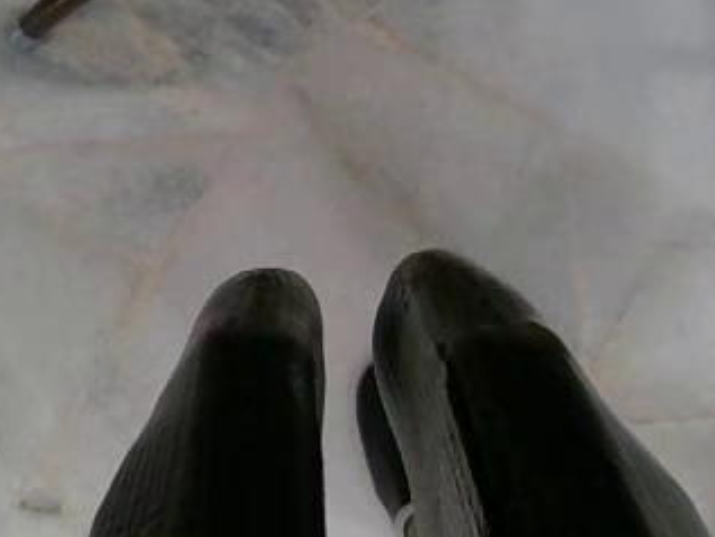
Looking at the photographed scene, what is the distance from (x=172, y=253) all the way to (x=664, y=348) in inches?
14.35

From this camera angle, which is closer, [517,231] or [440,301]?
[440,301]

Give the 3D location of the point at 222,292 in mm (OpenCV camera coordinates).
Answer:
(-14, 2, 92)

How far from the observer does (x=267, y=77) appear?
0.696m

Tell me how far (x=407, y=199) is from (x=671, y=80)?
8.49 inches

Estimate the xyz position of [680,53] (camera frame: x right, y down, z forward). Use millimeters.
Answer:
(239, -161, 700)

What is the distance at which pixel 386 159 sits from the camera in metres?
0.691

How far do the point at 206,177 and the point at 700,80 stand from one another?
0.375 m

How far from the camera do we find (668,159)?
2.274 feet

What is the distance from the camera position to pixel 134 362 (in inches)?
26.73

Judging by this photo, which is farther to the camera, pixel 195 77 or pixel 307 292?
pixel 195 77

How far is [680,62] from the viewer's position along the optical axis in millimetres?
700

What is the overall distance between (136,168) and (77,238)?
0.229 feet

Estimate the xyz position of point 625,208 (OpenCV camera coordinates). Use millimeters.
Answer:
(195, -44, 690)

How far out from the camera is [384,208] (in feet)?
2.258

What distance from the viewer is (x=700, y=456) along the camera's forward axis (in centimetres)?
67.3

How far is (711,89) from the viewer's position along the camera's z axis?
698 mm

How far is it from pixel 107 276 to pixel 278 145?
0.163 metres

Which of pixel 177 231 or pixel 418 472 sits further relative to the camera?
pixel 177 231

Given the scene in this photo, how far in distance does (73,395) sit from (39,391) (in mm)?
27

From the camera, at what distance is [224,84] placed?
0.696 metres
